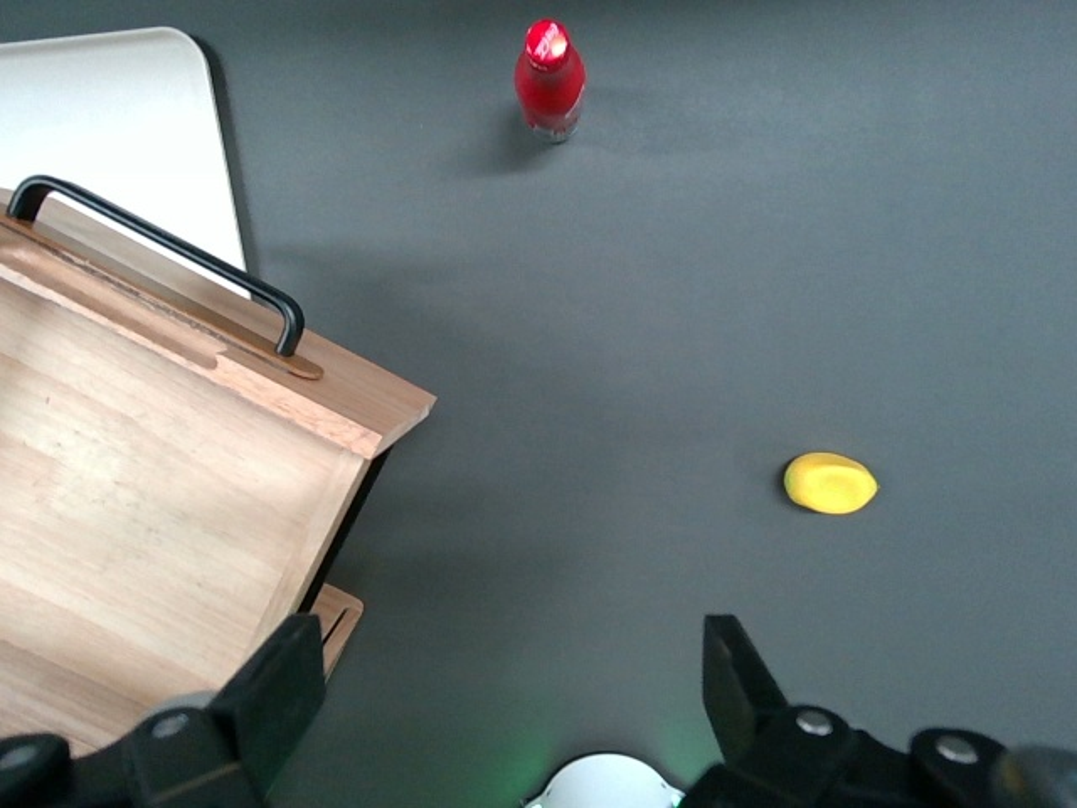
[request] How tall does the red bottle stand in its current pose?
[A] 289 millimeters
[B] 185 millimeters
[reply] B
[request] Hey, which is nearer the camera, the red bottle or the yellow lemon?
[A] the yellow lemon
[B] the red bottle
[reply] B
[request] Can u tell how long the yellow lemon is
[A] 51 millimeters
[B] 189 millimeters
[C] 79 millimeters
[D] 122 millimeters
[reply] C
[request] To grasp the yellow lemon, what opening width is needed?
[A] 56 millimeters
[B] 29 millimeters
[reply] A
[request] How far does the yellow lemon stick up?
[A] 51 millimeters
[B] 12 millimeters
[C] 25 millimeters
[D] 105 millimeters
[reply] A
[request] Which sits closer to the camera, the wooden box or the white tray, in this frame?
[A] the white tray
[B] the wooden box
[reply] B
